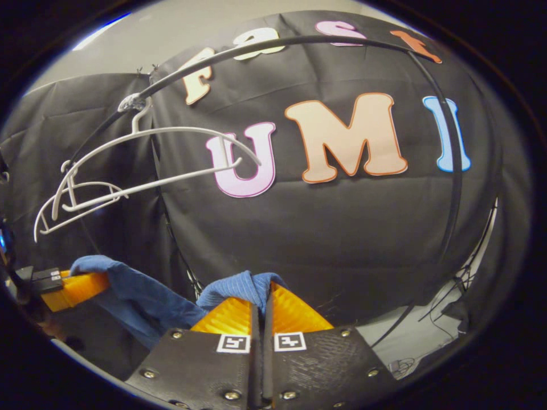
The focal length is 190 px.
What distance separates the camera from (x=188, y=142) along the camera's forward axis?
73.2 cm

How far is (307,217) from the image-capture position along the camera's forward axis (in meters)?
0.613

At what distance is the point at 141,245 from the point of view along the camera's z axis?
68.9 cm

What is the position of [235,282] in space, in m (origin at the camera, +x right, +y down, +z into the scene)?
(-0.028, 0.067, 0.125)

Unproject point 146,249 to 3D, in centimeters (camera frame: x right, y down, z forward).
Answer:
(-62.0, 24.4, 70.9)

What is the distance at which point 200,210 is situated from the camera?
2.553ft

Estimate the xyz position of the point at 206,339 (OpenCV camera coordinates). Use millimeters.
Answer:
(-29, 69, 57)

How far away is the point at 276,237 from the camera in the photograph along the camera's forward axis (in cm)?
67.2

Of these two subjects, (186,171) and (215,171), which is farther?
(186,171)

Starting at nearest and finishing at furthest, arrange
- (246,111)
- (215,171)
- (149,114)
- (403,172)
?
(215,171) → (403,172) → (246,111) → (149,114)

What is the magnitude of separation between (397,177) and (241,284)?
21.85 inches

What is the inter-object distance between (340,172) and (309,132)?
16.9 cm

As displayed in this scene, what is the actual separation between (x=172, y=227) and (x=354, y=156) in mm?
921

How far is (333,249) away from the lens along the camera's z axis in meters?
0.601

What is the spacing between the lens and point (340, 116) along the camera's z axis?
1.545 feet

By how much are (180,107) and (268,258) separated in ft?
2.972

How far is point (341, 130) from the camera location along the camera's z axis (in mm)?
485

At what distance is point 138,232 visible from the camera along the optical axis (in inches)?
26.80

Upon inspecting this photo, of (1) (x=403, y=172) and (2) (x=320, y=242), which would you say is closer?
(1) (x=403, y=172)

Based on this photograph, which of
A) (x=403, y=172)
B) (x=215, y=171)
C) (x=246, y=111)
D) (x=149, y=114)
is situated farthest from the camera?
(x=149, y=114)

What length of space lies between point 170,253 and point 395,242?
102.9 cm

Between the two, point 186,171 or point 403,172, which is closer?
point 403,172

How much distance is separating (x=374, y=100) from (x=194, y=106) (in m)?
0.731
